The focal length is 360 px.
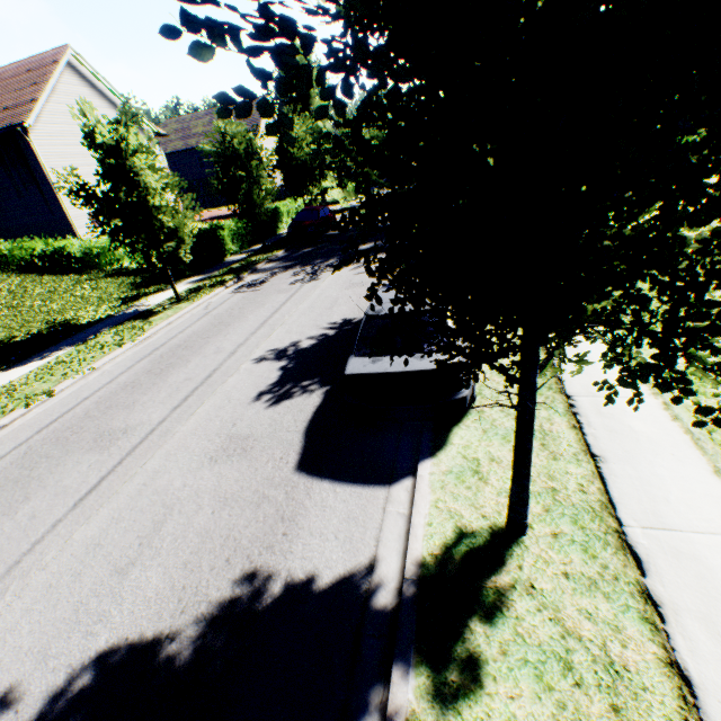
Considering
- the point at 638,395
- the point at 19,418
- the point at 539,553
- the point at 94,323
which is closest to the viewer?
the point at 638,395

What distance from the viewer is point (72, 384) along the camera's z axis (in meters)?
8.98

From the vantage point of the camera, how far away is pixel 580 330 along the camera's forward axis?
2969 mm

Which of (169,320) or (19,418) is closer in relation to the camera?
(19,418)

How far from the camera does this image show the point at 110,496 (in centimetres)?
530

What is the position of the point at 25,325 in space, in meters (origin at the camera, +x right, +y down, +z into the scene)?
(-12.41, -1.31, 13.34)

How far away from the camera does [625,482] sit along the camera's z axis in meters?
4.09

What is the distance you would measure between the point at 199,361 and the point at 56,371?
4101 mm

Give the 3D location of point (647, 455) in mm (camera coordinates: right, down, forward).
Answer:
(3467, 1151, 4359)

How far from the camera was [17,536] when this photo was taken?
16.1ft

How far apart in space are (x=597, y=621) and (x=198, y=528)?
4.30 meters

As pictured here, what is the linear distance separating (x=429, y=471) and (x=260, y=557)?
7.38 ft

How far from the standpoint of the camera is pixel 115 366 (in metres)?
9.55

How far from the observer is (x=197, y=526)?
4.58m

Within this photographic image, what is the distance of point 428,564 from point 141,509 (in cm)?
395

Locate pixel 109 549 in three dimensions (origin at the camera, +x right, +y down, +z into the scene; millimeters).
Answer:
(-3121, 2349, 4488)

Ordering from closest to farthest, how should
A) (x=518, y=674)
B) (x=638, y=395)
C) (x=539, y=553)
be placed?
1. (x=638, y=395)
2. (x=518, y=674)
3. (x=539, y=553)

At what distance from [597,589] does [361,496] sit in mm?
2553

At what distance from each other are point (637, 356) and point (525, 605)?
8.10 ft

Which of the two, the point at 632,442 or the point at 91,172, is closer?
the point at 632,442

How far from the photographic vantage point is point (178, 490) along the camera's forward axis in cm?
519

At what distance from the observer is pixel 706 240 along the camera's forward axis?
146 centimetres
